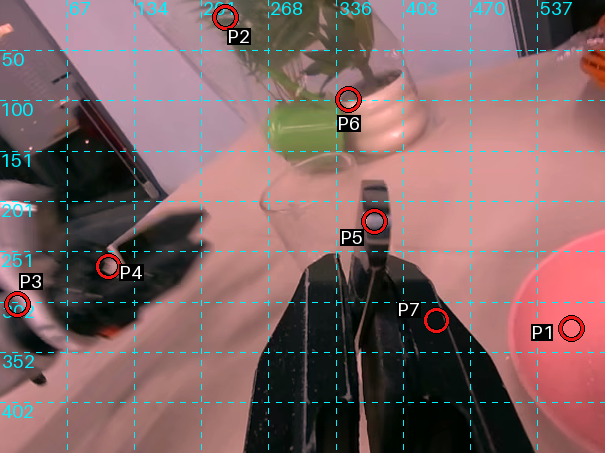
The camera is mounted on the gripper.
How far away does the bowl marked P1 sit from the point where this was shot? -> 0.20 meters.
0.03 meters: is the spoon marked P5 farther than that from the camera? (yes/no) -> Yes.
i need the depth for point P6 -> 0.47 meters.
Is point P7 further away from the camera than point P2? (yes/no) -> No.
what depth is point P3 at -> 0.25 meters.
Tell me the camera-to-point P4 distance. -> 0.27 meters.
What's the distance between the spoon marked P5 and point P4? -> 0.25 meters.
